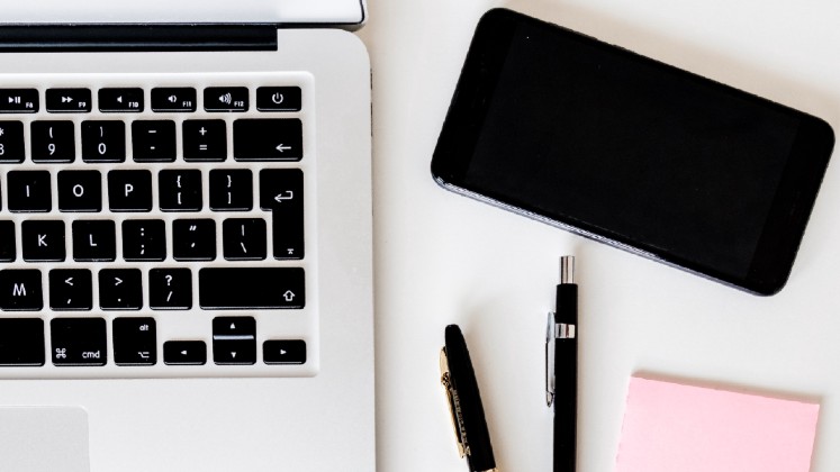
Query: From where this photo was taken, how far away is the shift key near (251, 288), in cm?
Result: approximately 45.0 cm
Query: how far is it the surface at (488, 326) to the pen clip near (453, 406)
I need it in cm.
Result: approximately 3.4 cm
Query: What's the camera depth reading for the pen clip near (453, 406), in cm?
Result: approximately 46.6 cm
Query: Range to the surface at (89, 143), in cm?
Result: approximately 44.6 cm
